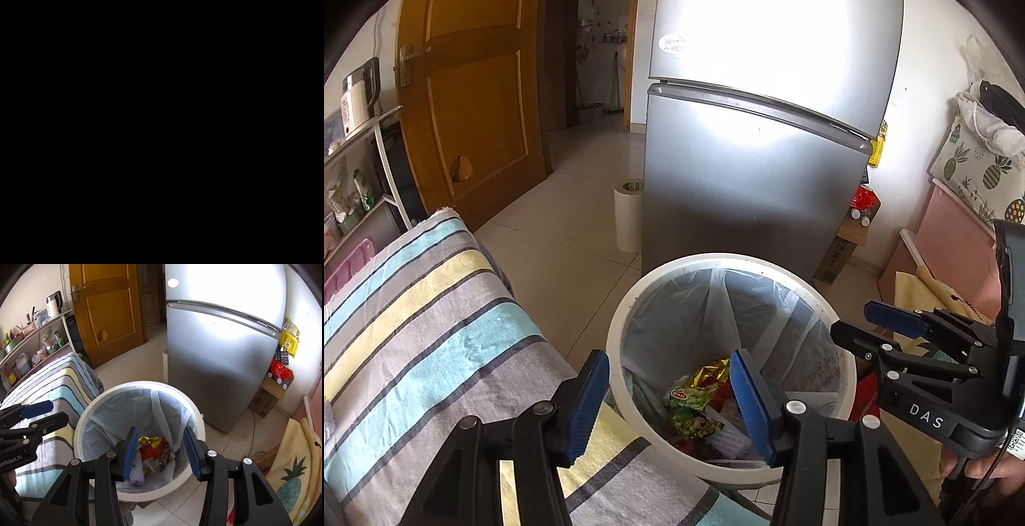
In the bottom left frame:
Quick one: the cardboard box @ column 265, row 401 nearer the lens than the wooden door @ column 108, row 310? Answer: yes
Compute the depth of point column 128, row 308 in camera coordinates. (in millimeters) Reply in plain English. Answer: The range from the camera to point column 128, row 308 is 1103 millimeters.
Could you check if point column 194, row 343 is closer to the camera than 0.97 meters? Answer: yes
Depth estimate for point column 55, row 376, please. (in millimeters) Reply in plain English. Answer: The camera is separated from point column 55, row 376 by 274 millimeters.
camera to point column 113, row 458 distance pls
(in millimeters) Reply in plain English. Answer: The range from the camera to point column 113, row 458 is 71 millimeters.
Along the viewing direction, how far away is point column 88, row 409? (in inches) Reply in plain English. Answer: Point column 88, row 409 has a depth from the camera of 9.3 inches.
